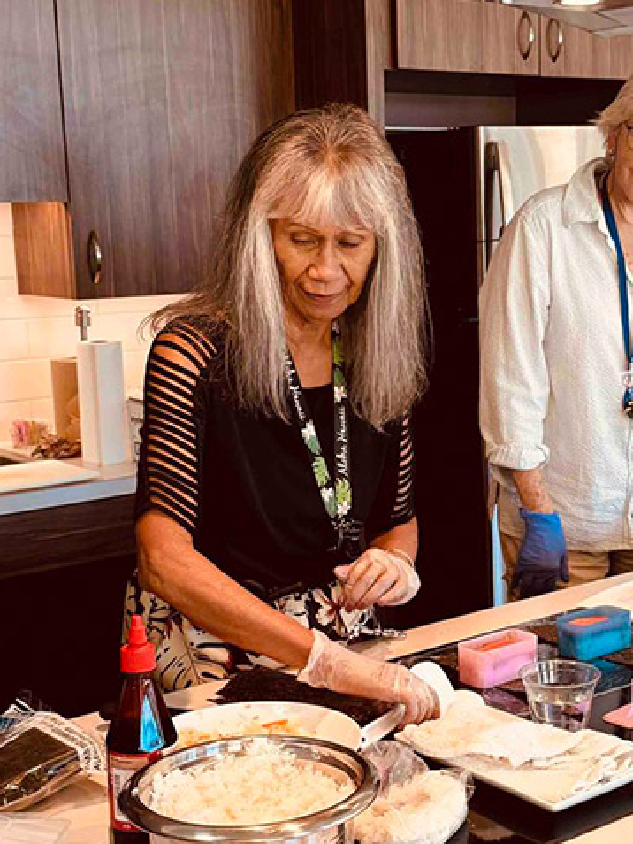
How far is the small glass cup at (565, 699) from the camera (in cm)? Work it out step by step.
Edge pixels: (521, 681), (599, 681)
Real size ≈ 9.7 cm
Size in the image = 599 − 521 = 78 px
Focal length ≈ 1330 px
Distance = focal length × real size / size in the image = 1330 × 9.7 / 78 = 165.4 cm
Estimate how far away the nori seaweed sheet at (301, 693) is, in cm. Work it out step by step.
Edge pixels: (225, 683), (389, 708)
Real size ≈ 20.7 cm
Size in the image = √((389 − 225)² + (708 − 683)²) = 166 px
Distance = focal length × real size / size in the image = 1330 × 20.7 / 166 = 165.8 cm
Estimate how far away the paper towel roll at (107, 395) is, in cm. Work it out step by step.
Edge pixels: (98, 339), (107, 466)
Real size ≈ 33.3 cm
Size in the image = √((107 − 98)² + (466 − 339)²) = 127 px
Distance = focal length × real size / size in the image = 1330 × 33.3 / 127 = 348.7 cm
